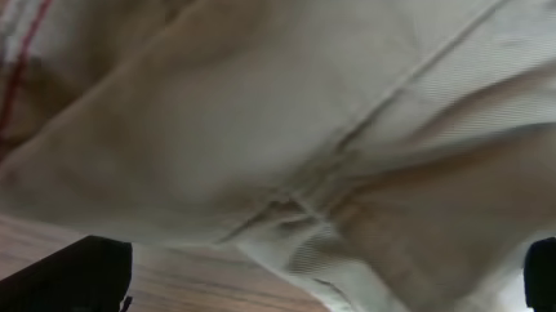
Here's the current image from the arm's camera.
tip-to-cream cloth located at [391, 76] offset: right 1.6 cm, up 3.3 cm and forward 2.6 cm
